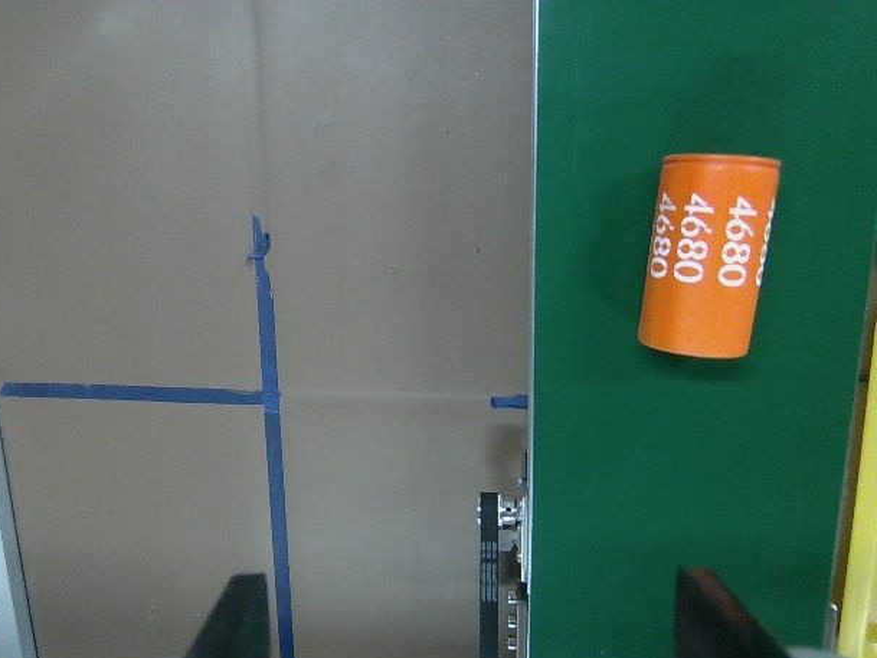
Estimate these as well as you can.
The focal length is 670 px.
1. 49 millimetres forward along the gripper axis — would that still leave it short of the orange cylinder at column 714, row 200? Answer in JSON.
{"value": true}
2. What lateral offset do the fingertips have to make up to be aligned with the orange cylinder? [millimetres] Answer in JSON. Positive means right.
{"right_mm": 107}
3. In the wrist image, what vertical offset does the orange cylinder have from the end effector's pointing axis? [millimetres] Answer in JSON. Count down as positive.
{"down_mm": -103}
